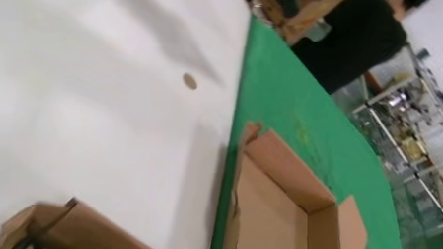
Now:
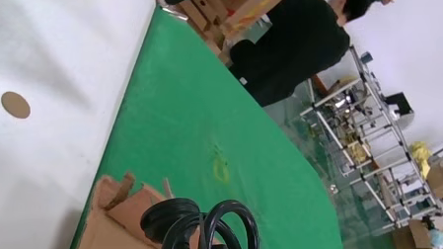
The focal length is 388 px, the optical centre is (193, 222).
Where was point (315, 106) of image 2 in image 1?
[368, 103]
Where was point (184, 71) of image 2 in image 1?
[274, 64]
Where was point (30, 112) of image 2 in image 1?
[197, 86]
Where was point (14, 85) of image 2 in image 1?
[187, 69]
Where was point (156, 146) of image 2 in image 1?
[262, 114]
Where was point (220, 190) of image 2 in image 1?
[301, 147]
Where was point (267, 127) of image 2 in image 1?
[333, 110]
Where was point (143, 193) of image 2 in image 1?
[269, 134]
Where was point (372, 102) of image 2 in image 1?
[428, 99]
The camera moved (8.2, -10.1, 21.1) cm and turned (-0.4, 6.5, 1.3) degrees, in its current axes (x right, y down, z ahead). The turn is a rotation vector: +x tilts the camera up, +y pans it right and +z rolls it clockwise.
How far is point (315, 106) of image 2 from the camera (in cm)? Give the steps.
Same point in image 1: (368, 103)
Lens distortion: small
Without the rotation = (368, 103) rotated by (0.4, -6.5, -1.3) degrees = (315, 102)
Shift in y = 102 - 106 = -4 px, too small to triangulate
Depth by eye ≈ 434.8 cm
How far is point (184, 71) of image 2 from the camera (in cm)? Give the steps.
Same point in image 1: (274, 64)
Lens distortion: small
Without the rotation = (274, 64) rotated by (0.4, -6.5, -1.3) degrees = (226, 62)
Shift in x = 226 - 184 = 42 px
Pixels from centre = 226 - 193 = 33 px
Depth = (focal length * move right - pixels from centre * move ahead) / shift = (388 * 8.2 - 33 * 21.1) / 42 = (3181.6 - 696.3) / 42 = 2485.3 / 42 = 59.2 cm
